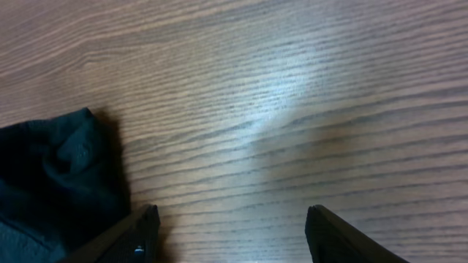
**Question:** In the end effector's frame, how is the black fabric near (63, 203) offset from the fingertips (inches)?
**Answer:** Left: 6.1 inches, down: 3.1 inches and forward: 3.7 inches.

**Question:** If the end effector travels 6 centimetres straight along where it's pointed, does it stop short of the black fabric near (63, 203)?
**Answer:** Yes.

